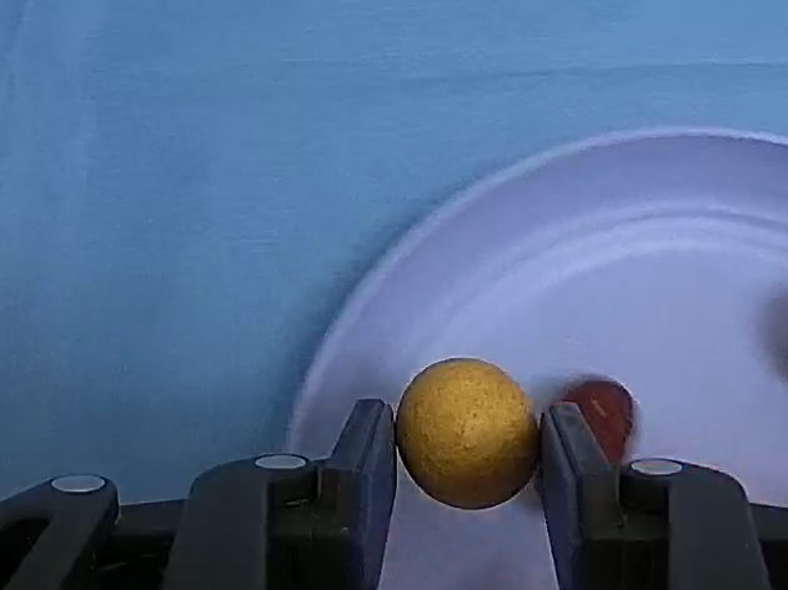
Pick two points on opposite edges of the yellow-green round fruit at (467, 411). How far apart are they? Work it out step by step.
Physical size ≈ 2.3 cm
Opposite edges: (467, 358), (467, 508)
Size in the image = 508 - 358 = 150 px
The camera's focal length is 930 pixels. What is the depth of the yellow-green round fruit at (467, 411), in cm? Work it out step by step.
Depth = focal length * physical size / size in the image = 930 * 2.3 / 150 = 14.3 cm
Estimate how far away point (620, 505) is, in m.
0.104
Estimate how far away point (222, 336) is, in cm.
23.2
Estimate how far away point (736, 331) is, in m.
0.225
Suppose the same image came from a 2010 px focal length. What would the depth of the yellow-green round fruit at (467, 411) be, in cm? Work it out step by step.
Depth = focal length * physical size / size in the image = 2010 * 2.3 / 150 = 30.8 cm
